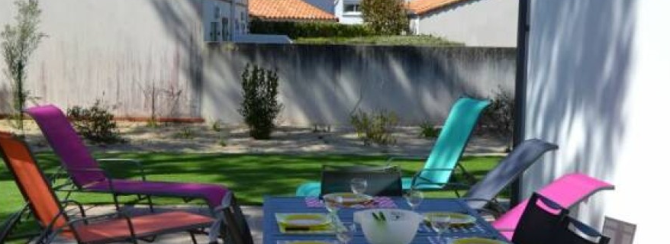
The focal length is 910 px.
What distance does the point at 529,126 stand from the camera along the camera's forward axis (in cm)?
750

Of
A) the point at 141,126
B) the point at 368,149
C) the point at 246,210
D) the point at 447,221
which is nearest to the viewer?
the point at 447,221

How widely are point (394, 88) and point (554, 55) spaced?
8.42 meters

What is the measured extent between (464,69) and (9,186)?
8637 mm

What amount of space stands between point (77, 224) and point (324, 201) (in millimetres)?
1685

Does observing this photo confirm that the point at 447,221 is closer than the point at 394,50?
Yes

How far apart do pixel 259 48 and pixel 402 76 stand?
2.43m

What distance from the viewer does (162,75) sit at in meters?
15.2

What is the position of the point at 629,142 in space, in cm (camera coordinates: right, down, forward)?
(178, 12, 562)

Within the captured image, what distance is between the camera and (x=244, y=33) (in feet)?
79.3

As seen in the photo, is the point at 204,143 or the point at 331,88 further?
the point at 331,88

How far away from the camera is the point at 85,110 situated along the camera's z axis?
528 inches

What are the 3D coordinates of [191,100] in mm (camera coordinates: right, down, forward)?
(-2423, -367, 15178)

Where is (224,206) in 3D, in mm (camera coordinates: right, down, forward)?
(-437, 334, 3572)

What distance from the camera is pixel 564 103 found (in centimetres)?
666

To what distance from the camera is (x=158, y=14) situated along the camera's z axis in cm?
1512

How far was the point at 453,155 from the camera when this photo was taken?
7156mm

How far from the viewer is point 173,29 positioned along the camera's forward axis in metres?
15.1

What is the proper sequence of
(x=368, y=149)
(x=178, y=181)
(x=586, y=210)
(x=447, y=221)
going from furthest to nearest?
1. (x=368, y=149)
2. (x=178, y=181)
3. (x=586, y=210)
4. (x=447, y=221)

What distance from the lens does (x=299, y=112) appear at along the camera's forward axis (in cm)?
1527

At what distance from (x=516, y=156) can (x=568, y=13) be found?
1189 millimetres

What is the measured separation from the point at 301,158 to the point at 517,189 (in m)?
4.46

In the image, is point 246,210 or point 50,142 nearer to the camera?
point 50,142
